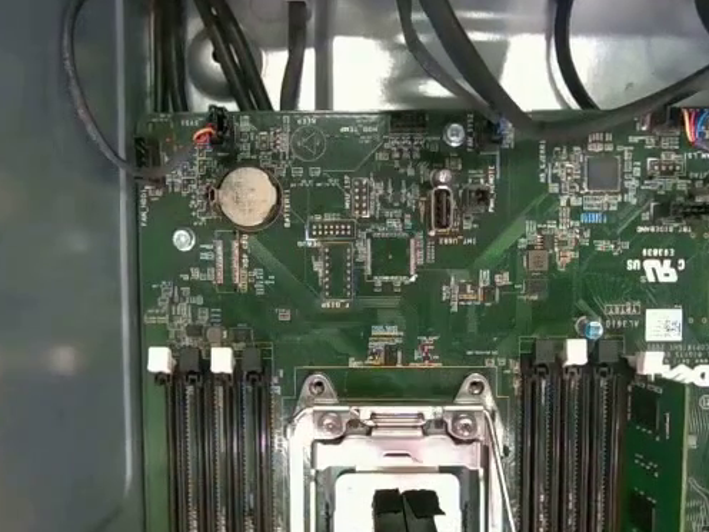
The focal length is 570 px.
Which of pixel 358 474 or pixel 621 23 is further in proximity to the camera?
pixel 621 23

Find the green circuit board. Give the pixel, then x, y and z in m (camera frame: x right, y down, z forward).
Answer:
(386,279), at (0.011, 0.005, 0.199)

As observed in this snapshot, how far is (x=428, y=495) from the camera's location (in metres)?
0.147

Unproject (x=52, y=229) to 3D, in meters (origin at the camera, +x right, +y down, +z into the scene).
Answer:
(-0.081, -0.010, 0.154)

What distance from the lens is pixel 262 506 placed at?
0.650 ft

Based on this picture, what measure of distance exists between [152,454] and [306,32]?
0.164m

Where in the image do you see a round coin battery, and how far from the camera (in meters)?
(248, 195), 0.195 meters

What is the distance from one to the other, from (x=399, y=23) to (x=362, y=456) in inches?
6.17

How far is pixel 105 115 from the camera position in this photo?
185 millimetres

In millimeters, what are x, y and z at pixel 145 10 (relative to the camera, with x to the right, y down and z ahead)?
(-77, -94, 214)

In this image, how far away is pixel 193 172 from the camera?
202mm

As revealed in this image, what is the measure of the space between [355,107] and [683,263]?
13.0 centimetres

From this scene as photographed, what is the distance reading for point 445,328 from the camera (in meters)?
0.198

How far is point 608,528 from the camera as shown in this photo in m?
0.191

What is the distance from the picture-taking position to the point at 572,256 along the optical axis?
19.7 centimetres

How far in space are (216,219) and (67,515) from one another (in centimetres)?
10.2

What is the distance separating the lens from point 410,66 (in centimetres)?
21.3

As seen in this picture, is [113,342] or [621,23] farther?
[621,23]
